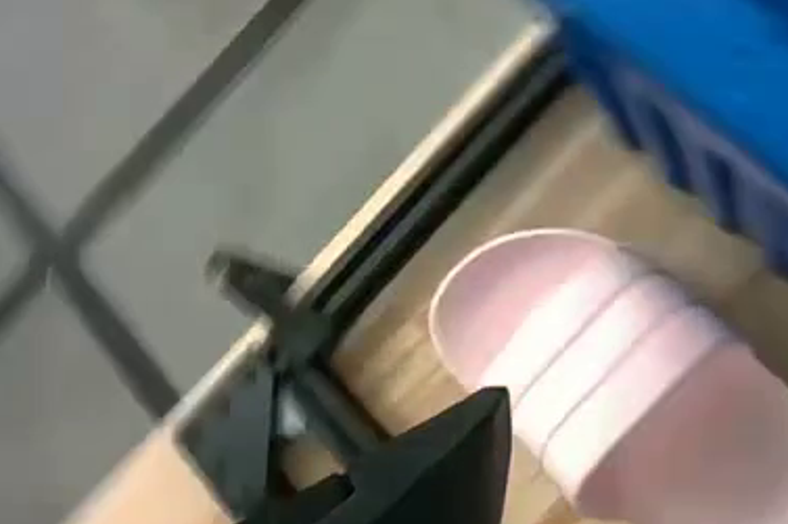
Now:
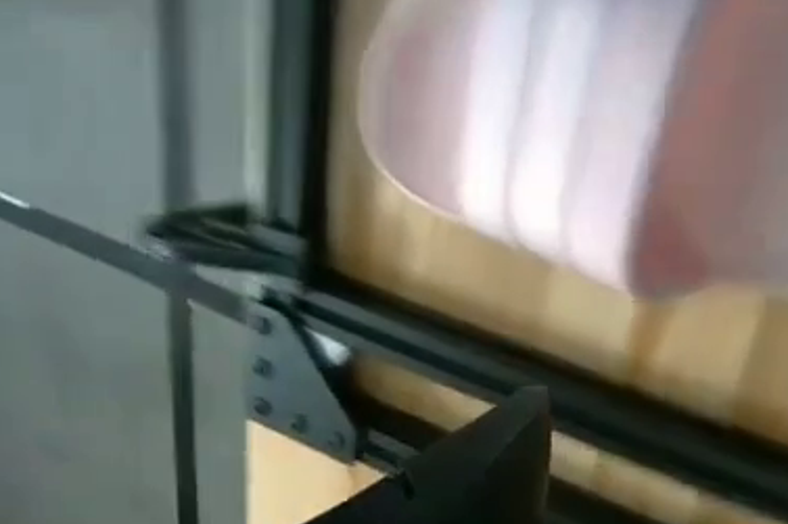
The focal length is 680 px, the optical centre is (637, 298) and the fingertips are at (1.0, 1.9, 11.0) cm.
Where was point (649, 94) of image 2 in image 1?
[653, 387]
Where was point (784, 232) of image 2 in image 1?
[677, 512]
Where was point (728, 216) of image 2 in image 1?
[654, 480]
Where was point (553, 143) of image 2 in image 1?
[574, 377]
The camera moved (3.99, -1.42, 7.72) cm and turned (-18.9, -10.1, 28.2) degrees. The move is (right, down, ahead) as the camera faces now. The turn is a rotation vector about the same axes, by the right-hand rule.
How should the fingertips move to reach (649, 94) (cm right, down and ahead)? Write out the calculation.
Same point in image 1: (653, 387)
Lens distortion: small
Without the rotation = (653, 387) rotated by (18.9, 10.1, -28.2) degrees = (758, 119)
Disparity in x = 758 - 649 = 109 px
Pixels from centre = 758 - 637 = 121 px
Depth = (focal length * move right - pixels from centre * move ahead) / disparity = (680 * 3.99 - 121 * 7.72) / 109 = (2713.2 - 934.12) / 109 = 1779.08 / 109 = 16.3 cm
Right of the camera = (x - centre x) * depth / focal length = (649 - 637) * 16.3 / 680 = 0.3 cm
Down from the camera = (y - centre y) * depth / focal length = (94 - 298) * 16.3 / 680 = -4.9 cm
Offset = (right, down, depth) - fingertips = (0.3, -4.9, 16.3) - (1.0, 1.9, 11.0) = (-0.7, -6.8, 5.3) cm
Between the fingers? no
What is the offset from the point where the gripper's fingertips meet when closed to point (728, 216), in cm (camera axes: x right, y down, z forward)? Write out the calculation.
Same point in image 1: (654, 480)
Lens distortion: small
Without the rotation = (654, 480) rotated by (18.9, 10.1, -28.2) degrees = (800, 203)
Disparity in x = 800 - 728 = 72 px
Pixels from centre = 800 - 637 = 163 px
Depth = (focal length * move right - pixels from centre * move ahead) / disparity = (680 * 3.99 - 163 * 7.72) / 72 = (2713.2 - 1258.36) / 72 = 1454.84 / 72 = 20.2 cm
Right of the camera = (x - centre x) * depth / focal length = (728 - 637) * 20.2 / 680 = 2.7 cm
Down from the camera = (y - centre y) * depth / focal length = (216 - 298) * 20.2 / 680 = -2.4 cm
Offset = (right, down, depth) - fingertips = (2.7, -2.4, 20.2) - (1.0, 1.9, 11.0) = (1.7, -4.3, 9.2) cm
Between the fingers? no
